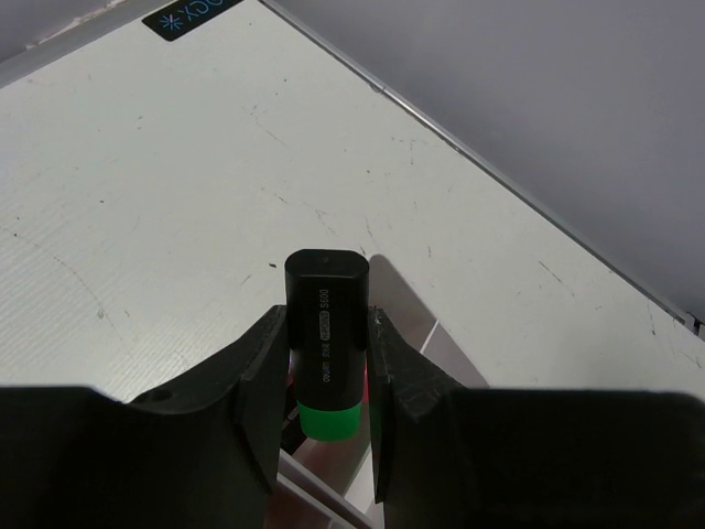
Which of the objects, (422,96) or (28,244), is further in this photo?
(422,96)

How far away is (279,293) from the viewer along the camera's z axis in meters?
0.32

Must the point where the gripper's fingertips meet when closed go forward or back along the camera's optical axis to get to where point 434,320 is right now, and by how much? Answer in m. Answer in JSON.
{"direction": "forward", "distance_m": 0.068}

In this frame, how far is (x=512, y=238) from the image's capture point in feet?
1.34

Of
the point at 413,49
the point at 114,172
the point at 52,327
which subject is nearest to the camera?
the point at 52,327

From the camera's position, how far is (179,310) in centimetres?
29.3

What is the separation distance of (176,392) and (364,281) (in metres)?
0.07

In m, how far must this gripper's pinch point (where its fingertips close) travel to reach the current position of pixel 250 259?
0.19

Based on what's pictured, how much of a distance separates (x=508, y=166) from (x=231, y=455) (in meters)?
0.47

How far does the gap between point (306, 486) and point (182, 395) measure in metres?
0.11

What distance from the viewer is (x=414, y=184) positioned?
0.40 m

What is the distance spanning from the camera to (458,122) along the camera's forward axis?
1.562ft

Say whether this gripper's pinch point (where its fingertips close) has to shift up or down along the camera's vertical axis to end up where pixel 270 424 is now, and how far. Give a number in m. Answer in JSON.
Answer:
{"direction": "down", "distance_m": 0.024}

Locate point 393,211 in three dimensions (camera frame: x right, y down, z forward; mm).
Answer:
(43, -50, 380)

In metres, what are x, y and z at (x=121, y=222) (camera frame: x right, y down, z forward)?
(-0.158, -0.033, 0.305)

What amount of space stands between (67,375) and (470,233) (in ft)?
1.08

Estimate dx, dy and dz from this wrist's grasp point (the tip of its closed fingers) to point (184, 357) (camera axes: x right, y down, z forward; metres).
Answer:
(-0.099, 0.041, 0.132)

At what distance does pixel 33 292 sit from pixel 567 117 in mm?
465

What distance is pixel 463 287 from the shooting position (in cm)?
37.0

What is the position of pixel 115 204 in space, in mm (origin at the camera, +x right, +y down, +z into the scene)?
(-165, -46, 309)

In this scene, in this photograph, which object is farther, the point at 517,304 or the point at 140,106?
the point at 517,304

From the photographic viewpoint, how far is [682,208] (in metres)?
0.42

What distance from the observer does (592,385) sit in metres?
0.37

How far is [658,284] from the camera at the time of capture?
0.48 metres

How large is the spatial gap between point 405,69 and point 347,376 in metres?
0.42

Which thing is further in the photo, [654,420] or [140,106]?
[140,106]

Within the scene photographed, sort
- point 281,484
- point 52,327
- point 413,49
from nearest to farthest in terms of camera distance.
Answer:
point 281,484 → point 52,327 → point 413,49
